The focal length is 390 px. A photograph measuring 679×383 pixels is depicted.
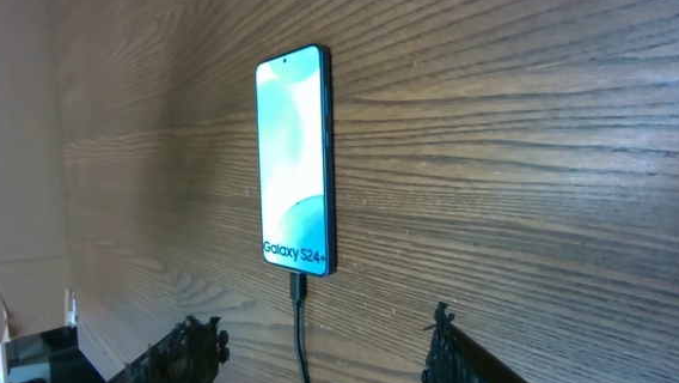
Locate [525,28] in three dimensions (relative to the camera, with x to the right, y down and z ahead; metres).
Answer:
(0.085, -0.075, 0.181)

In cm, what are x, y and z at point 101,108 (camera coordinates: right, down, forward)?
(-36.6, -12.7, 58.3)

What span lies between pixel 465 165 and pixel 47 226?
0.853m

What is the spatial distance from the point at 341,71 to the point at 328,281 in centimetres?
14.4

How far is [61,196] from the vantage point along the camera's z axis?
767 mm

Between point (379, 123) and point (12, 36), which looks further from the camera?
point (12, 36)

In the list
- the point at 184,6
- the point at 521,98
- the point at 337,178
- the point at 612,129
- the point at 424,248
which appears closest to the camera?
the point at 612,129

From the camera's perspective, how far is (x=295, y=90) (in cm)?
27.3

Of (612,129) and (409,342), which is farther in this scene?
(409,342)

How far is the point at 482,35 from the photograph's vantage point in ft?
0.636

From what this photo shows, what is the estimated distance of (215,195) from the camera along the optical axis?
369 mm

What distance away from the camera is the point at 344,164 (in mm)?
258

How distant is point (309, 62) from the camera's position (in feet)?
0.858

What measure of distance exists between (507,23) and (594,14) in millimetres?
35

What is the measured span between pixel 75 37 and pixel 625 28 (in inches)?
30.57

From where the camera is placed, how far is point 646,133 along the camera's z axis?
0.154m

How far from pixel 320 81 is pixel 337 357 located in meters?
0.191

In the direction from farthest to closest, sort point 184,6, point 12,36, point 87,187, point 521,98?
point 12,36 → point 87,187 → point 184,6 → point 521,98

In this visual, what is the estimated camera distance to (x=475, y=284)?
0.203 metres

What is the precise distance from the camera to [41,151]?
2.437 ft

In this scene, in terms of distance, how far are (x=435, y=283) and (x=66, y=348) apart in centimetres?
373.6

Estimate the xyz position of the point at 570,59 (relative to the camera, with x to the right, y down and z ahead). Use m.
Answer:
(0.099, -0.057, 0.170)

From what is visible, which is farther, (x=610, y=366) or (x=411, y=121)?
(x=411, y=121)
